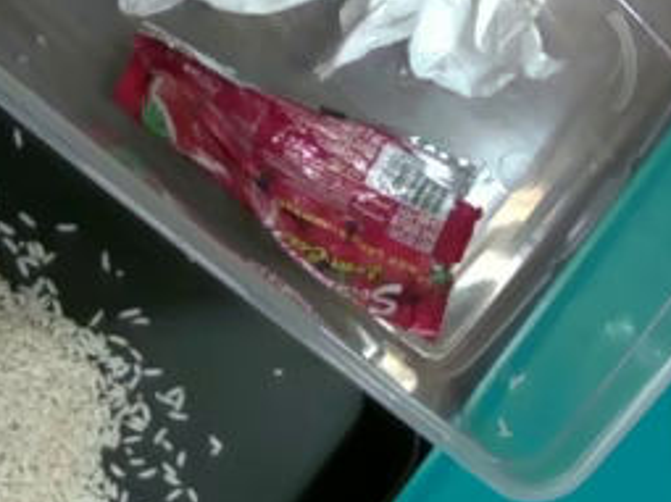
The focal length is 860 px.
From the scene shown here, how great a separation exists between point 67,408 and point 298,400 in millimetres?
82

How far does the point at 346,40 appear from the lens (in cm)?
27.5

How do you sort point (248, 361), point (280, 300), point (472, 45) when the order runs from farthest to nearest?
1. point (248, 361)
2. point (472, 45)
3. point (280, 300)

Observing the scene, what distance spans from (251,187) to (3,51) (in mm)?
92

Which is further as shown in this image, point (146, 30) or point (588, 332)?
point (588, 332)

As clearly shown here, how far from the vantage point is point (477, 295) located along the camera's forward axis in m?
0.329

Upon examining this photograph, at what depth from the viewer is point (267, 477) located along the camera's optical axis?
329mm

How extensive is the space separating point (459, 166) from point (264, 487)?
14.0 centimetres

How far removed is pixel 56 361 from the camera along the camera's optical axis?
31.0 centimetres

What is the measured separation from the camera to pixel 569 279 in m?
0.330

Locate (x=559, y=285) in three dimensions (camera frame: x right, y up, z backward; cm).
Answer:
(8.7, -1.3, -32.9)

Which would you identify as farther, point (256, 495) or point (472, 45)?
point (256, 495)

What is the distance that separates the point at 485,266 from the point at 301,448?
98 millimetres

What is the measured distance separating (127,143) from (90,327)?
0.068 metres

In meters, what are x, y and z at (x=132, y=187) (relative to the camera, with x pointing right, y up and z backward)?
(-0.049, 0.016, -0.212)

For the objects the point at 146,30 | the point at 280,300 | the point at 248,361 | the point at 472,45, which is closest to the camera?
the point at 280,300

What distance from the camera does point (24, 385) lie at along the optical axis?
1.015 feet

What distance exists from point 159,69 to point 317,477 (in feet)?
0.533

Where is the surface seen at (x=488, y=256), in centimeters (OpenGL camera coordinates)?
(5.9, -0.2, -32.7)

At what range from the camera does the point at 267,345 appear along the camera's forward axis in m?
0.322

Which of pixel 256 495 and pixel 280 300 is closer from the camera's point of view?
pixel 280 300

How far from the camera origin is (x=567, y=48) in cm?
32.3

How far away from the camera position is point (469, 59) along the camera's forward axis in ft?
0.982
